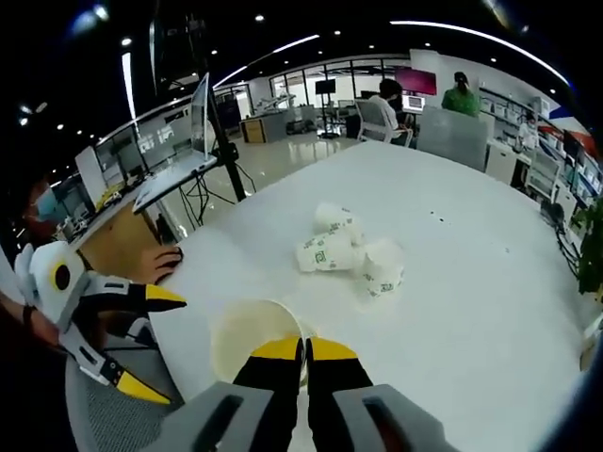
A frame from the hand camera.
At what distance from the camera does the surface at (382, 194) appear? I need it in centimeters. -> 49.9 centimeters
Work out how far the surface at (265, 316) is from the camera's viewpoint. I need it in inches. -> 4.7 inches
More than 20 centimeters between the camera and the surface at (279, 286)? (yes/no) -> Yes
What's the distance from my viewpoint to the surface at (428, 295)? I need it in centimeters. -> 26.0 centimeters
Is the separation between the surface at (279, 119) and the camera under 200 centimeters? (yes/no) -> No
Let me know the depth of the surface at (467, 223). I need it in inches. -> 14.3 inches
